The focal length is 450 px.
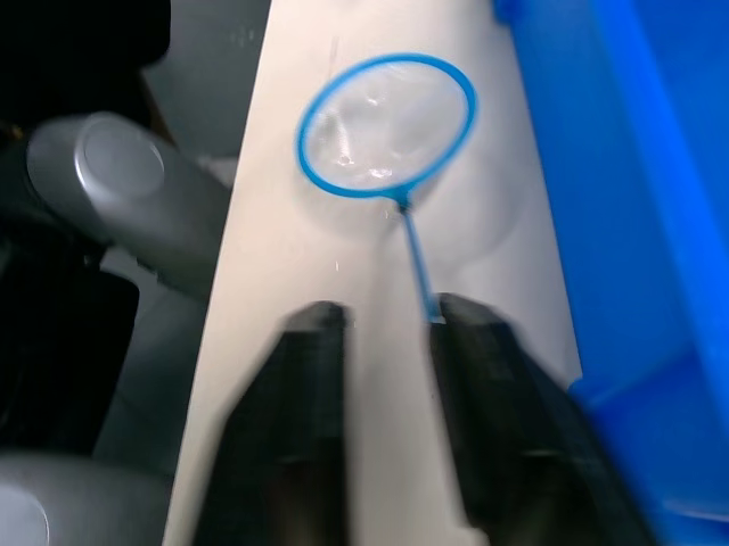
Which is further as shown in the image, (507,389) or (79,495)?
(79,495)

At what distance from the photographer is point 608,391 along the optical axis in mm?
125

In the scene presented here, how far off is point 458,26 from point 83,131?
0.244 meters

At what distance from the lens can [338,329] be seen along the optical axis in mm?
82

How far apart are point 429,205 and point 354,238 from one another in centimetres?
3.5

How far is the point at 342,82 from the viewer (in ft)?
0.576

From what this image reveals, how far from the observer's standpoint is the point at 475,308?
86 millimetres

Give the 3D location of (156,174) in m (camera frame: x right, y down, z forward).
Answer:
(-0.153, -0.070, 0.326)

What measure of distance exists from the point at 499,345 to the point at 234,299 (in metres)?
0.131

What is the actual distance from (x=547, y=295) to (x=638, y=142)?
0.081 metres

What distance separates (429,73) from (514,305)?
0.093 m

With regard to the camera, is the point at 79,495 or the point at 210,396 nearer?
the point at 210,396

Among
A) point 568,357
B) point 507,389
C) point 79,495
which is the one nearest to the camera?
point 507,389

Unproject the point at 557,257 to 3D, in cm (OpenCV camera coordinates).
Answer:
(7.3, -0.4, 17.0)

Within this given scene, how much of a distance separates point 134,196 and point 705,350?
0.326 meters

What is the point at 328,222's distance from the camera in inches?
7.48

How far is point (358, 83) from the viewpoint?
0.174 meters

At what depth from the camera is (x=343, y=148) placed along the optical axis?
0.586 feet

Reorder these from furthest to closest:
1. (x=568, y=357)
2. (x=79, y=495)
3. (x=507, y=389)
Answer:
(x=79, y=495), (x=568, y=357), (x=507, y=389)

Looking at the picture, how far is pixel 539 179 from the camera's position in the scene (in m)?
0.185

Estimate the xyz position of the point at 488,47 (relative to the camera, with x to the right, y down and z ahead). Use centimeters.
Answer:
(6.2, -11.2, 22.2)

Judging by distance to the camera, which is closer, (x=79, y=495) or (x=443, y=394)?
(x=443, y=394)

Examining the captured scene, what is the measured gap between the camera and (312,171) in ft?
0.584
